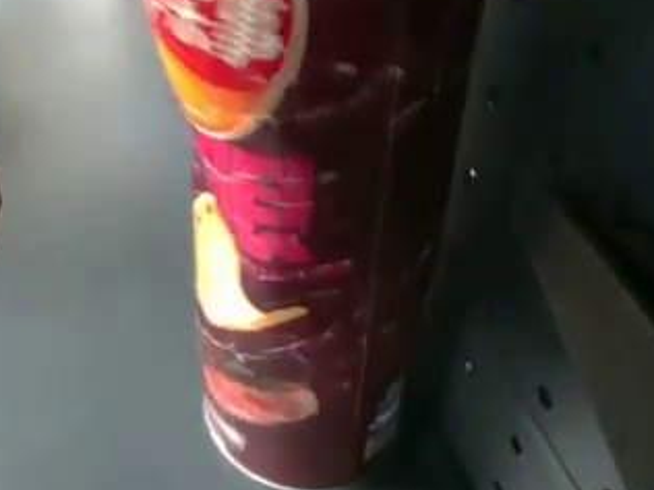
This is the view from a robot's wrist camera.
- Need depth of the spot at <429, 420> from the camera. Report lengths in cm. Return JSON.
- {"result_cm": 24.9}
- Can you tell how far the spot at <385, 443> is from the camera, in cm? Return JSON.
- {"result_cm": 23.2}
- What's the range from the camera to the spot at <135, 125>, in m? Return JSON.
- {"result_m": 0.356}
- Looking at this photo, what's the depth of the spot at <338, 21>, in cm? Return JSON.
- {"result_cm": 10.3}
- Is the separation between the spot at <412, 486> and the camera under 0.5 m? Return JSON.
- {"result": true}
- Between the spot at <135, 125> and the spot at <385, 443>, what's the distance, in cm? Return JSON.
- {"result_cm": 21.8}
